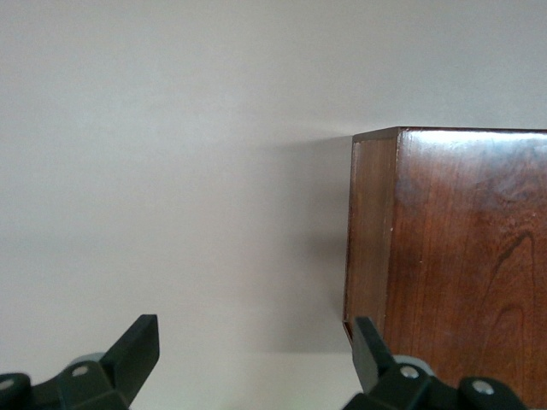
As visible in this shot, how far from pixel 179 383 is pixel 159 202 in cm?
36.0

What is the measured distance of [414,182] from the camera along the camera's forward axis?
0.366m

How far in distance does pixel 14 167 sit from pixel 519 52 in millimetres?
881

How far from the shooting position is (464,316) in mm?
392

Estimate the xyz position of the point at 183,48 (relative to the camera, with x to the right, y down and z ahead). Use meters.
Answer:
(-0.153, -0.265, 0.543)

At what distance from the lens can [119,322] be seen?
62.2 centimetres

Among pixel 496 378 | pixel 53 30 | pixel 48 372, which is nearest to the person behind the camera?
pixel 496 378

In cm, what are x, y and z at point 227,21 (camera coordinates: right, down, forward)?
(-7.9, -30.5, 53.7)

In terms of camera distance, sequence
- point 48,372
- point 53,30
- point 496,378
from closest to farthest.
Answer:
point 496,378 < point 53,30 < point 48,372

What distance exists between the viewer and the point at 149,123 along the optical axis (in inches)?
22.16

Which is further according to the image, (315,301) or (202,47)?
(315,301)

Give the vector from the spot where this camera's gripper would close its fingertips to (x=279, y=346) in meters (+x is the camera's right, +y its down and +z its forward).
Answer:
(0.017, 0.202, 0.469)

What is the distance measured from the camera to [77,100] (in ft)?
1.822

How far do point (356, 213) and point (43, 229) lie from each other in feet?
1.813

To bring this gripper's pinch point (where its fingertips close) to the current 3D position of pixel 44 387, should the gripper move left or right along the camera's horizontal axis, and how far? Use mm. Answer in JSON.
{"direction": "left", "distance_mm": 64}

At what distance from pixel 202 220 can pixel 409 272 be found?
0.359 metres

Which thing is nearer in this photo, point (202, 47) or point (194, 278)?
point (202, 47)

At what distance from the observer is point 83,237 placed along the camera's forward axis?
0.595 m

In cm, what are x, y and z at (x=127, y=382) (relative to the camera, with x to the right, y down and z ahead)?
(-5.5, 6.4, 12.2)

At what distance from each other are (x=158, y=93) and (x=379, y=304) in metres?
0.475

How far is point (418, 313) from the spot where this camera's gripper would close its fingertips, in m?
0.296

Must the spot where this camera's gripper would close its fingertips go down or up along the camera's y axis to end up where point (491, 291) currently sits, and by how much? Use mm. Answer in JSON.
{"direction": "down", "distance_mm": 36}

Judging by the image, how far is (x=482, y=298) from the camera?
0.389 metres

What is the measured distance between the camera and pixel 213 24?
1.762ft

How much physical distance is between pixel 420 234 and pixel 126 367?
33.8 cm

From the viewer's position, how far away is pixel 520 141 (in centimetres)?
36.0

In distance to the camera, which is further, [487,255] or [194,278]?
[194,278]
